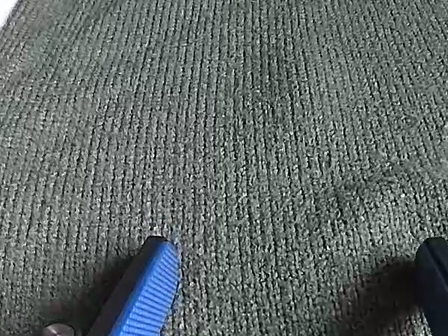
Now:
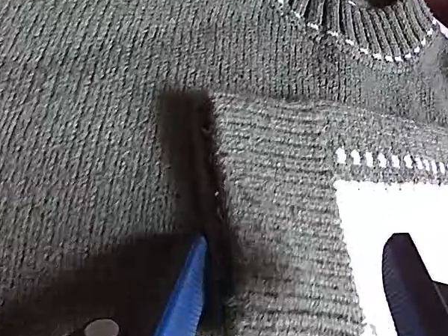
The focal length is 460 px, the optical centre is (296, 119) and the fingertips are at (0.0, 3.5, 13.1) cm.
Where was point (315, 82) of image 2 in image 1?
out of view
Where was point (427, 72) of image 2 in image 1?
out of view
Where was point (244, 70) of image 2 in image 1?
out of view
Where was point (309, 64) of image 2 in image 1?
out of view
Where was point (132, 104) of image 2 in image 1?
[221, 45]
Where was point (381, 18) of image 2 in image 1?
out of view
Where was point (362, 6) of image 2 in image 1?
out of view
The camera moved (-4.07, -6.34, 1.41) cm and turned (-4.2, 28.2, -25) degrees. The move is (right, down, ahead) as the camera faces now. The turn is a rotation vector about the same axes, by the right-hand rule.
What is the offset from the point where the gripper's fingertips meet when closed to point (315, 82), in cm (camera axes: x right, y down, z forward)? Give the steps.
In image 1: out of view, so can't triangulate
Depth ~ 18.9 cm
Right of the camera = (x - centre x) * depth / focal length = (315 - 296) * 18.9 / 460 = 0.8 cm
Down from the camera = (y - centre y) * depth / focal length = (82 - 119) * 18.9 / 460 = -1.5 cm
From the fingertips = (right, down, depth) - fingertips = (0.8, -1.5, 18.9) - (0.0, 3.5, 13.1) = (0.8, -5.0, 5.8) cm
Would closing now pinch that exact spot? no
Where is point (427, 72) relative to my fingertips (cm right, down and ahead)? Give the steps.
In image 1: out of view, so can't triangulate
Depth ~ 25.6 cm
Right of the camera ~ 7.5 cm
Down from the camera ~ -2.7 cm
From the fingertips = (right, down, depth) - fingertips = (7.5, -2.7, 25.6) - (0.0, 3.5, 13.1) = (7.5, -6.2, 12.5) cm
Would closing now pinch that exact spot? no
